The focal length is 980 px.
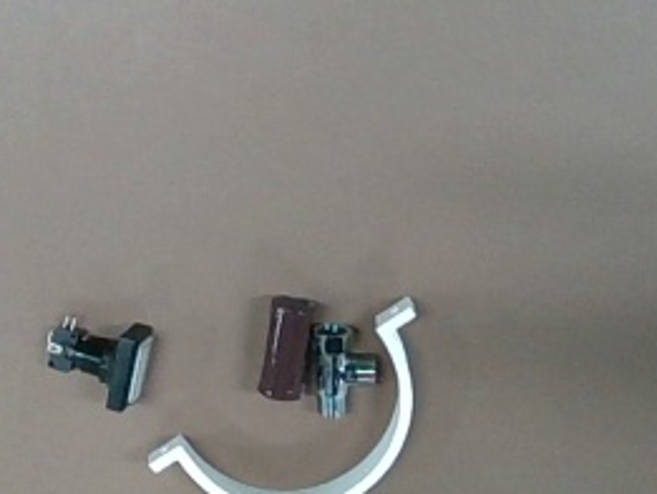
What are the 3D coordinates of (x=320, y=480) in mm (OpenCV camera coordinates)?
(-6, 155, 655)

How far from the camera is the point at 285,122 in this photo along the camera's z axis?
0.601 meters

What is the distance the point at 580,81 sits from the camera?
60.6 centimetres

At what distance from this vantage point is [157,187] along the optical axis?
0.606 meters

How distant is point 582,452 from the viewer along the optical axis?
0.659 meters

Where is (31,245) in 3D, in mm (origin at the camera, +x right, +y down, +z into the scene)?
(-191, -1, 610)

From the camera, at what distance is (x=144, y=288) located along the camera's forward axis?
620 mm

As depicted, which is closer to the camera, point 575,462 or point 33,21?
point 33,21

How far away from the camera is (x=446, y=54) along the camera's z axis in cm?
59.8

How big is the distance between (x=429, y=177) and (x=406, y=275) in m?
0.064

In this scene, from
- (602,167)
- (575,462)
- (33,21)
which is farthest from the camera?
(575,462)

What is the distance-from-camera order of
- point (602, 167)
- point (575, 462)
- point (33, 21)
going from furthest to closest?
point (575, 462) > point (602, 167) > point (33, 21)

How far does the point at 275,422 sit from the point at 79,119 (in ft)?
0.766

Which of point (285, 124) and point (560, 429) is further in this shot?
point (560, 429)

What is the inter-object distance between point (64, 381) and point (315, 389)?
16.6 centimetres

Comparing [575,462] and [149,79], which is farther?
[575,462]

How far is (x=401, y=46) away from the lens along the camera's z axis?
59.5 cm

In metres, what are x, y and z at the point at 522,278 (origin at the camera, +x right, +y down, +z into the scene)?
(0.120, 0.020, 0.631)

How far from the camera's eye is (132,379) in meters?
0.606

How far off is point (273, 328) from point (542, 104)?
0.214 meters

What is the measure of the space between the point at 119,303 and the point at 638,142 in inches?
13.28

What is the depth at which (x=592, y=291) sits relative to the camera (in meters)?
0.635

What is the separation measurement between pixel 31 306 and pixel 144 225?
93 mm
